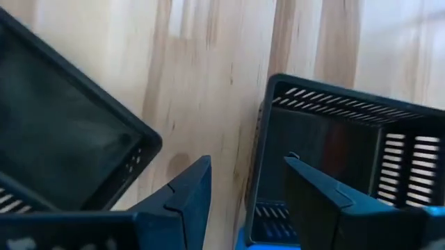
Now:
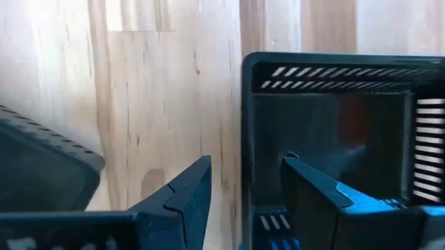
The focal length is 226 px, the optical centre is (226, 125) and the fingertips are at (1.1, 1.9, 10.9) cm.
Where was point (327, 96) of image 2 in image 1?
[319, 118]
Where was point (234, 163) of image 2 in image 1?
[246, 160]
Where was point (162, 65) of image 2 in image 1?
[205, 71]
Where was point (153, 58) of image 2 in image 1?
[199, 64]
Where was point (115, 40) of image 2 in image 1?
[171, 44]
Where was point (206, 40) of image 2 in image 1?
[242, 58]
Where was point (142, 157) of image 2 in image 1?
[174, 140]
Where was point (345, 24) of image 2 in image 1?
[348, 67]
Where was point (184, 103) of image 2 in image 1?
[216, 104]
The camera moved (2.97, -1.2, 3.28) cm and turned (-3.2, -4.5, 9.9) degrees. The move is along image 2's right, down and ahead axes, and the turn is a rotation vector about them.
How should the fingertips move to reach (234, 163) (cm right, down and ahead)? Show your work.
Match in image 1: (246, 160)
Lens distortion: small
With the camera's turn undone = (246, 160) rotated by (3.2, 4.5, -9.9) degrees = (268, 142)
Disparity in x = 268 − 234 = 34 px
Pixels from centre = 268 − 226 = 42 px
Depth = (focal length × move right − pixels from centre × move ahead) / disparity = (226 × 2.97 − 42 × 3.28) / 34 = (671.22 − 137.76) / 34 = 533.46 / 34 = 15.7 cm
Right of the camera = (x − centre x) × depth / focal length = (234 − 226) × 15.7 / 226 = 0.6 cm
Down from the camera = (y − centre y) × depth / focal length = (163 − 125) × 15.7 / 226 = 2.6 cm
From the fingertips = (right, down, depth) − fingertips = (0.6, 2.6, 15.7) − (1.1, 1.9, 10.9) = (-0.5, 0.7, 4.8) cm
Would closing now pinch that exact spot? no
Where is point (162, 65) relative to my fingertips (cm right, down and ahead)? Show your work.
Match in image 1: (205, 71)
Lens distortion: small
With the camera's turn undone = (205, 71) rotated by (3.2, 4.5, -9.9) degrees = (212, 61)
Disparity in x = 212 − 162 = 50 px
Pixels from centre = 212 − 226 = -14 px
Depth = (focal length × move right − pixels from centre × move ahead) / disparity = (226 × 2.97 − (-14) × 3.28) / 50 = (671.22 − (-45.92)) / 50 = 717.14 / 50 = 14.3 cm
Right of the camera = (x − centre x) × depth / focal length = (162 − 226) × 14.3 / 226 = -4.0 cm
Down from the camera = (y − centre y) × depth / focal length = (65 − 125) × 14.3 / 226 = -3.8 cm
From the fingertips = (right, down, depth) − fingertips = (-4.0, -3.8, 14.3) − (1.1, 1.9, 10.9) = (-5.1, -5.7, 3.4) cm
Would closing now pinch that exact spot? no
